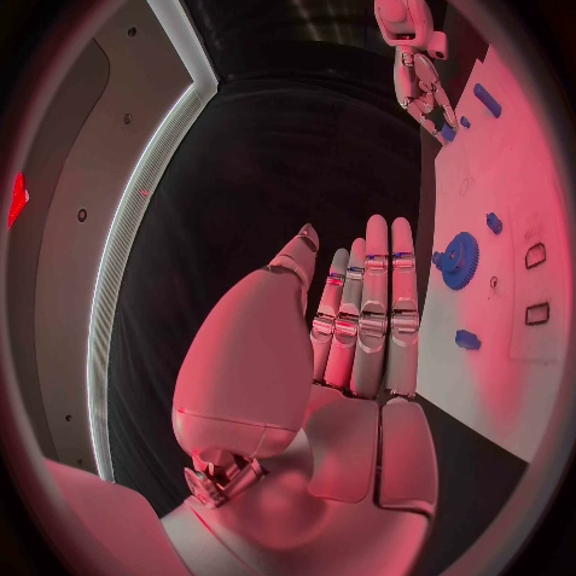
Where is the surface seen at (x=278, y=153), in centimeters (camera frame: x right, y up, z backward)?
(-4.4, 46.6, -62.0)

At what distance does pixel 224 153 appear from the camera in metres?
0.700

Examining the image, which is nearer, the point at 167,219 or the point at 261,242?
the point at 261,242

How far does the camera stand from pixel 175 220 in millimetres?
699

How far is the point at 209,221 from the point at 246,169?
0.809ft

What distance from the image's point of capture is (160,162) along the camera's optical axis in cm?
78.8

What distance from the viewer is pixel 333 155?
56.1 cm

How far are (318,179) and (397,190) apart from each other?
318 mm

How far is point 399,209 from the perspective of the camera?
499mm

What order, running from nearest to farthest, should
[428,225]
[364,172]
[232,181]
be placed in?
[428,225]
[364,172]
[232,181]

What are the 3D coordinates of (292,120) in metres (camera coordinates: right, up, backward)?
(0.020, 0.662, -0.644)

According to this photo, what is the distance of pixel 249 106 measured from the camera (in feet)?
2.440

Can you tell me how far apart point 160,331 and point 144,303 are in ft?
0.639

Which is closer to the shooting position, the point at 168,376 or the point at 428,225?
the point at 428,225

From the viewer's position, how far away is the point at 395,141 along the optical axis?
0.531m

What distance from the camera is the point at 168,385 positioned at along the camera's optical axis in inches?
22.16

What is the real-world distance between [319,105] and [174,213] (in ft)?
2.889

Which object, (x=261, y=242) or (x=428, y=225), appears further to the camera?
(x=261, y=242)

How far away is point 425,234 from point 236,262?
56.3 cm

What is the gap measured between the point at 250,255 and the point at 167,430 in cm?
80.8

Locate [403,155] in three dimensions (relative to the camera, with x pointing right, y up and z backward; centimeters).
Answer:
(51.6, 47.7, -52.6)

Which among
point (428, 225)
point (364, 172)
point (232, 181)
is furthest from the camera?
point (232, 181)

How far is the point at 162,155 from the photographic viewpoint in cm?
78.5
